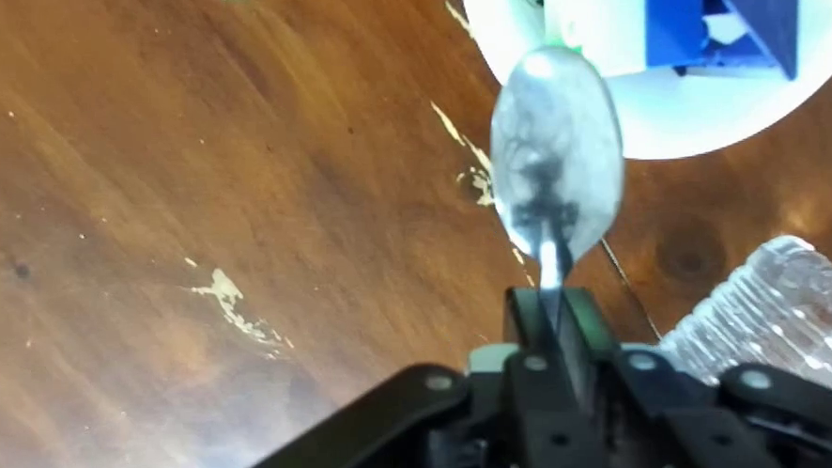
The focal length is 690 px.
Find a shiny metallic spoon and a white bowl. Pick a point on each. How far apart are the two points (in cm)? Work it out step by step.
Shiny metallic spoon: at (557, 134), depth ≈ 15.2 cm
White bowl: at (695, 114), depth ≈ 24.6 cm
Offset in the image plane ≈ 7.1 cm
Depth offset = 24.6 − 15.2 = 9.4 cm
Total distance = √(offset in the image plane² + depth offset²) = √(7.1² + 9.4²) = 11.8 cm
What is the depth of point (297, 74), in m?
0.263
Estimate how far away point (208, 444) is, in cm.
33.4
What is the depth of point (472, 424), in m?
0.120
